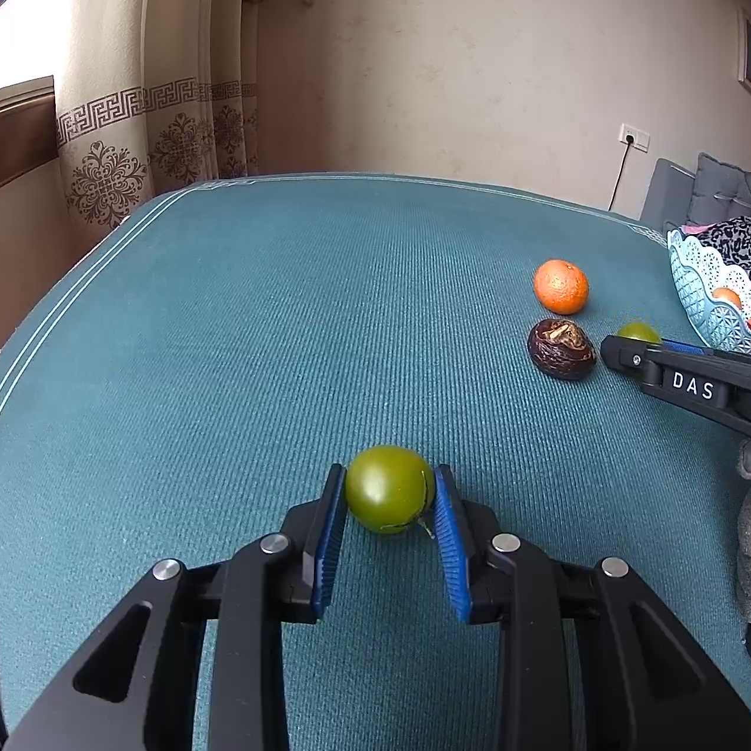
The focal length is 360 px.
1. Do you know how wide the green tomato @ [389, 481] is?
2.8 centimetres
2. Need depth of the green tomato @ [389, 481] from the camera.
10.6 centimetres
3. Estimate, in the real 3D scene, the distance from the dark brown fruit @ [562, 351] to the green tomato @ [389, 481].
12.4 centimetres
